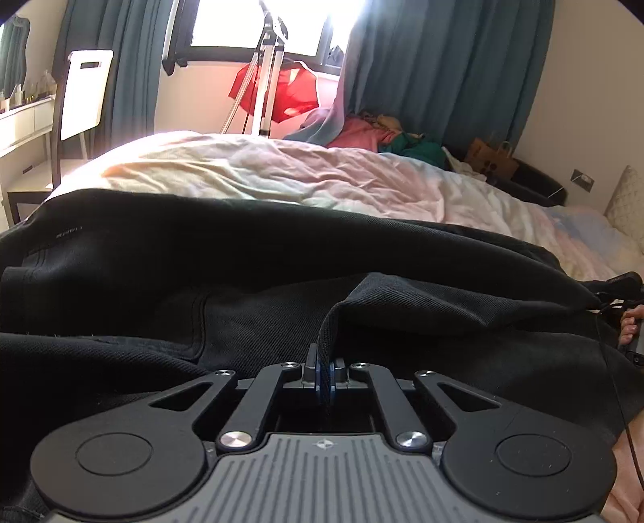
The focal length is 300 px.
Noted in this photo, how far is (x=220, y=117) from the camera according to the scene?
4.691 ft

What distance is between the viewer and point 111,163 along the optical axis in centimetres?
36.5

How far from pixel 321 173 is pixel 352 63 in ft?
3.627

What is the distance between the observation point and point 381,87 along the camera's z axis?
1.434 metres

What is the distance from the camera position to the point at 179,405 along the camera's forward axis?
78 mm

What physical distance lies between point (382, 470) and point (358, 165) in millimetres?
599

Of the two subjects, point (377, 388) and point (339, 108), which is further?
point (339, 108)

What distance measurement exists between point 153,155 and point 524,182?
79.01 inches

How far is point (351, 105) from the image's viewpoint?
1.329 metres

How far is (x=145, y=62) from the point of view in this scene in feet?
3.473

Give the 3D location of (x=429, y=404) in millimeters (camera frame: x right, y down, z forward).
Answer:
(31, 37, 81)

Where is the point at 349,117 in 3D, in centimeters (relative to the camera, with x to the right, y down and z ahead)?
(12.1, -81.4, 134.2)

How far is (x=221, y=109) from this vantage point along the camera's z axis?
140.4 centimetres

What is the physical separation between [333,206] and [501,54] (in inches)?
79.27

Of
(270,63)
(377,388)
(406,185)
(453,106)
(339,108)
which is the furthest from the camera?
(453,106)

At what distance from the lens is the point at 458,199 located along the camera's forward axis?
0.610 metres

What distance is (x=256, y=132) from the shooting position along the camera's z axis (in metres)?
1.085

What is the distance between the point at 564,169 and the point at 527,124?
1.674ft

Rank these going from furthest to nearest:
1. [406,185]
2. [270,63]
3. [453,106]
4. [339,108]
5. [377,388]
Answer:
1. [453,106]
2. [339,108]
3. [270,63]
4. [406,185]
5. [377,388]

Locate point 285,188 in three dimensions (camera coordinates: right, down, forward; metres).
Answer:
(-0.062, -0.143, 0.447)

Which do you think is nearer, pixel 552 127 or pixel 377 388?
pixel 377 388

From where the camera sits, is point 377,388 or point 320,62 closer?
point 377,388
